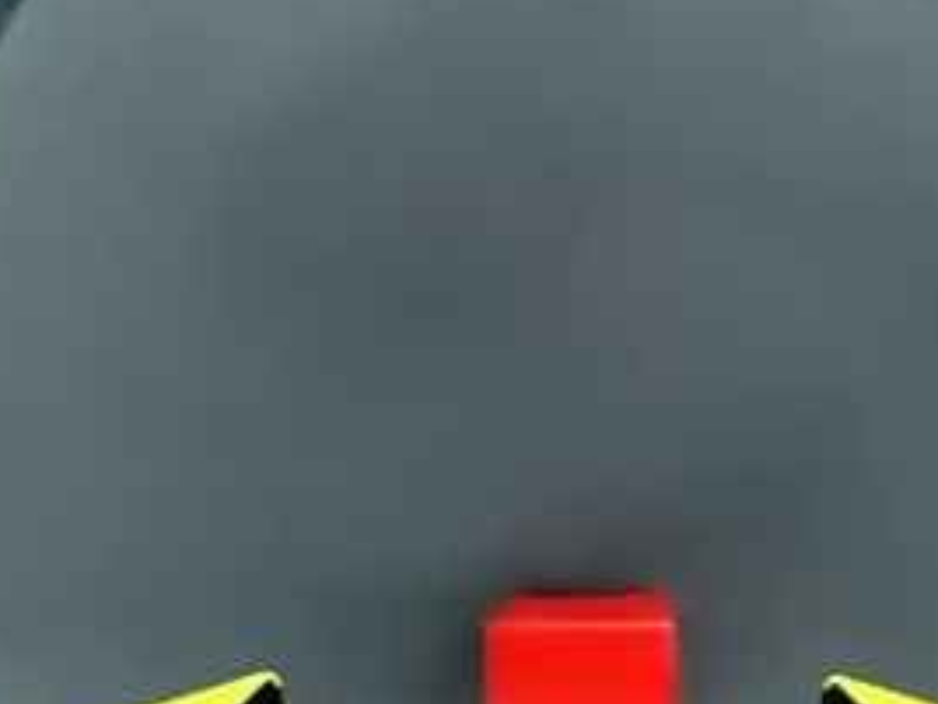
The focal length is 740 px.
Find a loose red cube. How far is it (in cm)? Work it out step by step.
Position in the image: (582, 684)
Edges: (484, 689), (677, 689)
Size in the image = 677 − 484 = 193 px
Actual size ≈ 3.1 cm
Distance = focal length × actual size / size in the image = 740 × 3.1 / 193 = 11.9 cm
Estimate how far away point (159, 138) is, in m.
0.17
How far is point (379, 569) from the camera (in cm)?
15.1
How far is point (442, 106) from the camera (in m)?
0.16
